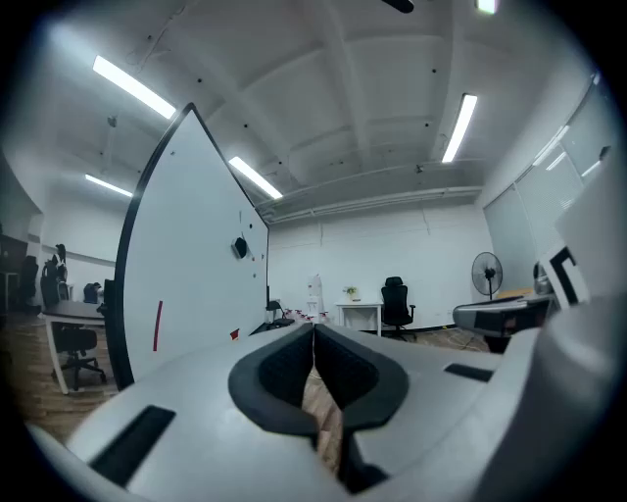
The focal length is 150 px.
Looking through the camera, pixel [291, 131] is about 2.32 meters away.
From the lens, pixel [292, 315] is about 3.31 meters away.
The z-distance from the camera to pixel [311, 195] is 3.98 meters.
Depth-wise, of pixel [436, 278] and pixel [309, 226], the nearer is pixel [436, 278].
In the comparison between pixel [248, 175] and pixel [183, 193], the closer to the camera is pixel [183, 193].
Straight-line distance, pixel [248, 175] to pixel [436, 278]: 4.11 meters.
